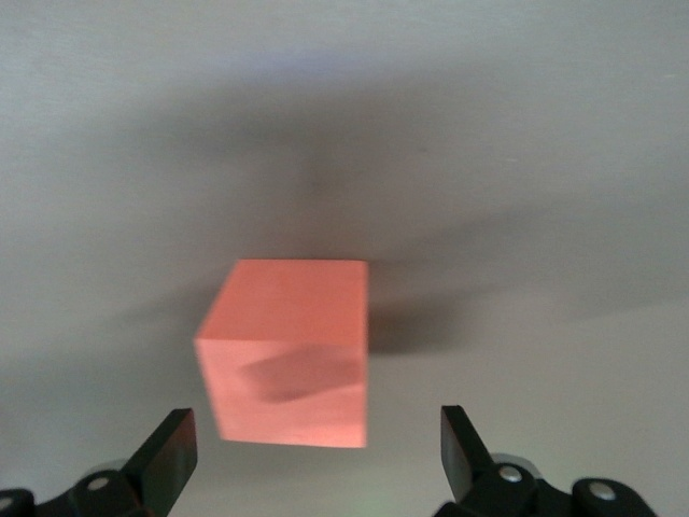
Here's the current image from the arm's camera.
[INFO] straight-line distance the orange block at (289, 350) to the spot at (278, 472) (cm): 18
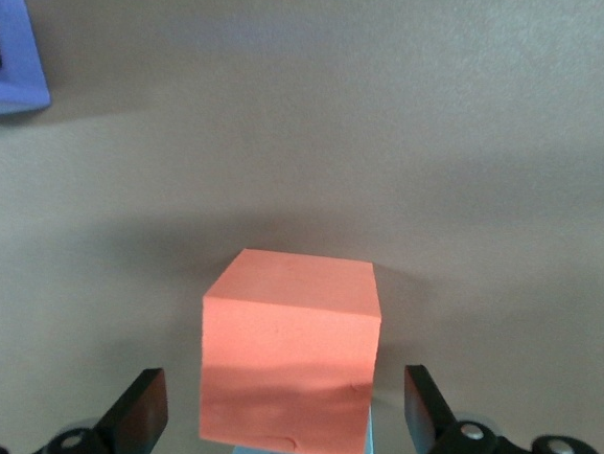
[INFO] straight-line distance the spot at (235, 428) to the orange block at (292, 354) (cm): 3
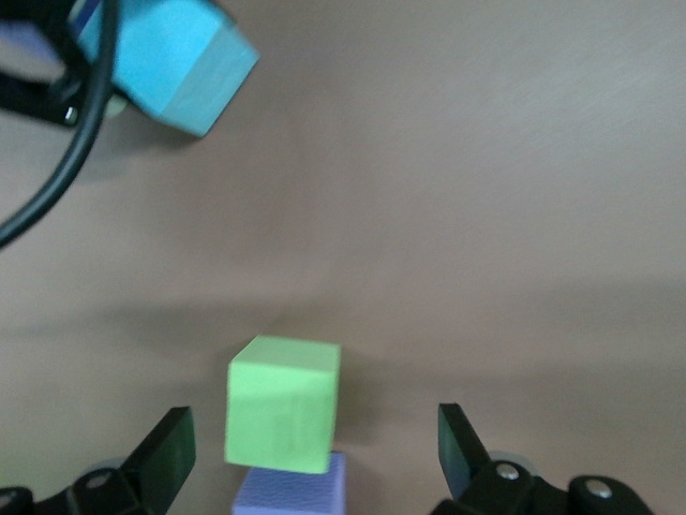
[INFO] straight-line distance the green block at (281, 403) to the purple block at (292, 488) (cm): 7
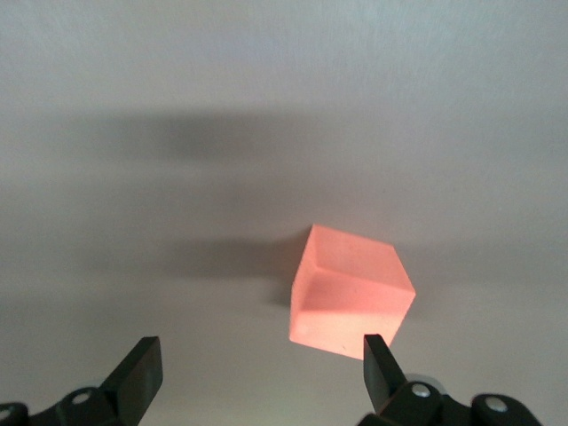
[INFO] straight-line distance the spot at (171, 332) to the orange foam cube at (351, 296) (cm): 18
